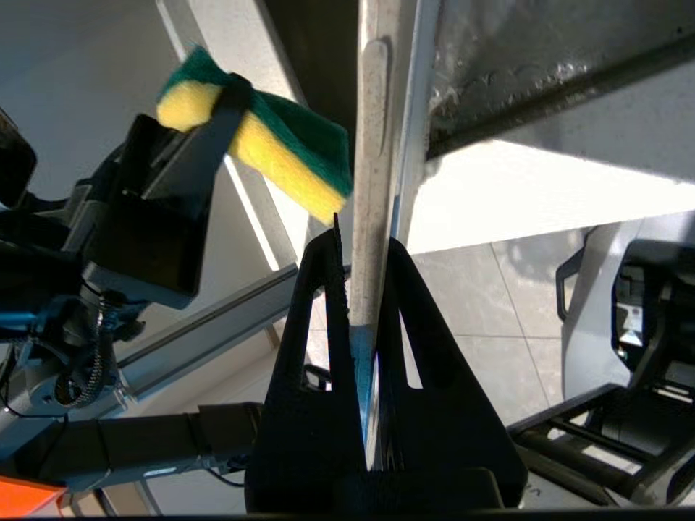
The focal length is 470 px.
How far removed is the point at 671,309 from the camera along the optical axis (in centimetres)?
100.7

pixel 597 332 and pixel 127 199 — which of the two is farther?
pixel 597 332

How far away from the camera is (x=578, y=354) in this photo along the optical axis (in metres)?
1.186

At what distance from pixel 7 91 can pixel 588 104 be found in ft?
2.124

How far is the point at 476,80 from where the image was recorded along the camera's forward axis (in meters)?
0.667

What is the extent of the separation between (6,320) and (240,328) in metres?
0.507

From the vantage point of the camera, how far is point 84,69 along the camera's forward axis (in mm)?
612

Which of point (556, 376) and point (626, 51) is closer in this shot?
point (626, 51)

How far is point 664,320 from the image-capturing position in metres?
0.999

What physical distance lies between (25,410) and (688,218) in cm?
106.4

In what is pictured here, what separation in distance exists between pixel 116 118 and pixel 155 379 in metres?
0.385

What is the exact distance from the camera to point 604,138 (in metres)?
0.373

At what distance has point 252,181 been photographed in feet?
2.446

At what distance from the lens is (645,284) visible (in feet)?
3.359

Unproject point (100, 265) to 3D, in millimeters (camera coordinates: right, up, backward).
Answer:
(-114, -2, -206)

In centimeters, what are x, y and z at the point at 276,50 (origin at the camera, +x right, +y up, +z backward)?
(-9.6, 27.8, -61.2)

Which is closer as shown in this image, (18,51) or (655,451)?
(18,51)

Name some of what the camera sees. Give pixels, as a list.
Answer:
- cutting board (373, 144)
